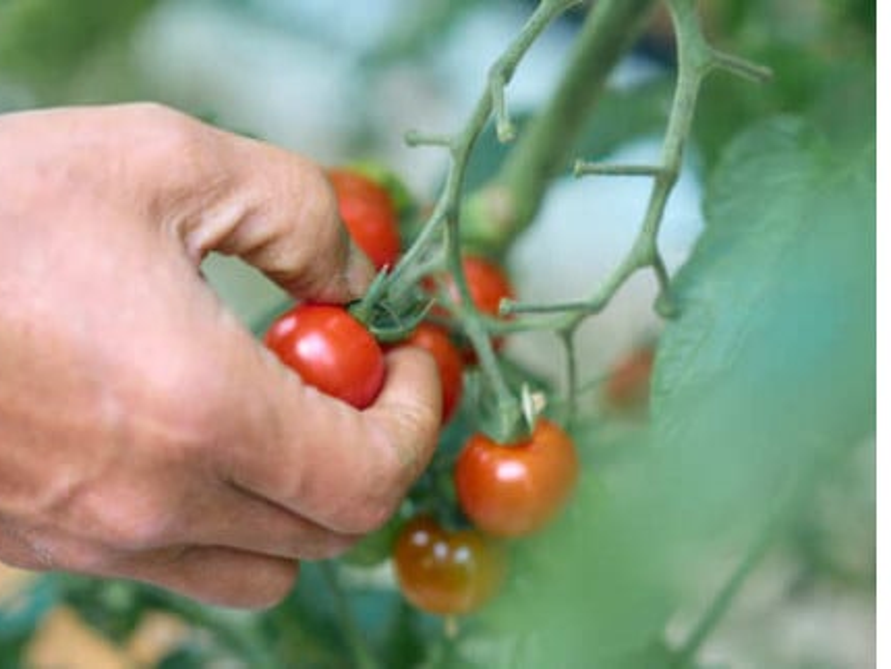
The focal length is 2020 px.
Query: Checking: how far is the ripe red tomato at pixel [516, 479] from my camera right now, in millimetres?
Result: The depth is 418 mm.
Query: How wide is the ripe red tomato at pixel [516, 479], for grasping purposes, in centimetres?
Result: About 2.6 cm, judging by the image.
